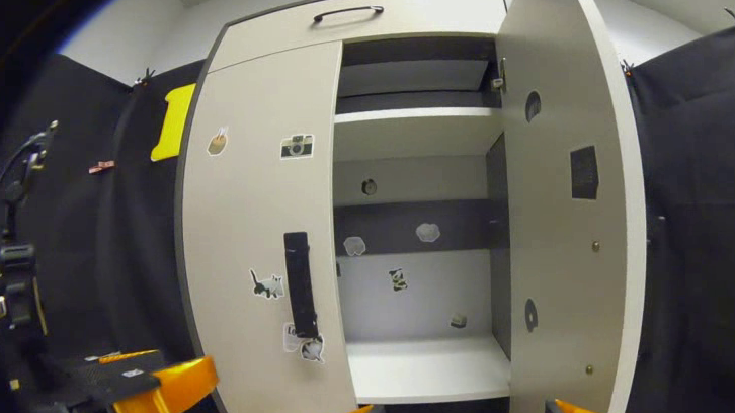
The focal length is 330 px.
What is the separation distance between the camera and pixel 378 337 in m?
0.71

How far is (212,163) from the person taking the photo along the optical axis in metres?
0.44

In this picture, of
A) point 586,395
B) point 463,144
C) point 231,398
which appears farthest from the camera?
point 463,144

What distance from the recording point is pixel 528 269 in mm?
338

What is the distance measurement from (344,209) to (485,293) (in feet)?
1.30

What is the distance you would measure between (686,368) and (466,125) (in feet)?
3.51

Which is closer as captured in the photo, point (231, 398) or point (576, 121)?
point (576, 121)

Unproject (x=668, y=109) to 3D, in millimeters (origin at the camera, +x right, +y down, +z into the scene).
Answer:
(990, -473, 732)

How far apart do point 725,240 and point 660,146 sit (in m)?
0.46

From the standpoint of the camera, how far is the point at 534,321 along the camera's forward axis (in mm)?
306

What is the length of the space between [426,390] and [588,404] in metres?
0.34

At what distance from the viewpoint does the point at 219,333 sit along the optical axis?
41.9 centimetres

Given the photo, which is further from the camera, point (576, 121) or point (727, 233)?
point (727, 233)

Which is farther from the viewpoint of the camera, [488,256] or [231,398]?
[488,256]

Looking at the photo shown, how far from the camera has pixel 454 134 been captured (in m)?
0.57

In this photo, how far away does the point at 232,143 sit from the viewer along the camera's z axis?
447mm

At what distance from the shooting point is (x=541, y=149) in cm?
29.3

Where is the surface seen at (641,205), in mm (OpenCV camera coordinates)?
(155, -8, 139)

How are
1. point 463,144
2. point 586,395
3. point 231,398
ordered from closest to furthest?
point 586,395 < point 231,398 < point 463,144

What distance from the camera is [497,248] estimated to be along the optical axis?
0.60 metres

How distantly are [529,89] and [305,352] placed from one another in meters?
0.48

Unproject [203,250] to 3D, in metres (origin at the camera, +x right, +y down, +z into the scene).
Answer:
(-0.244, 0.058, 0.429)

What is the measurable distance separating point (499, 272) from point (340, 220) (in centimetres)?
37.8
